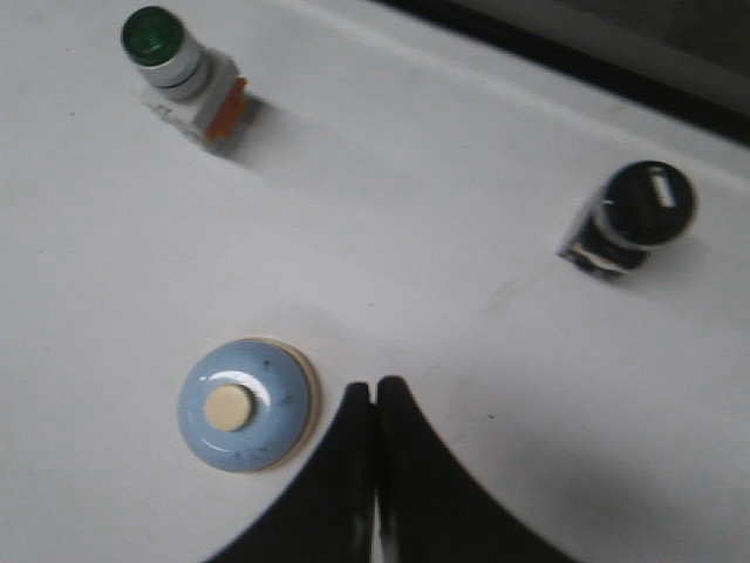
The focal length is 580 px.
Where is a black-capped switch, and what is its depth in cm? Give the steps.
Position in the image: (645, 208)
Opposite edges: (598, 191), (654, 247)
Apparent size = √((654 - 598)² + (247 - 191)²) = 79 px
Actual size ≈ 3.0 cm
Distance = focal length · actual size / apparent size = 580 · 3.0 / 79 = 22.0 cm
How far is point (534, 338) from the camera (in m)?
0.282
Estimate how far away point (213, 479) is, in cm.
27.8
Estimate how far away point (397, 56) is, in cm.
31.4
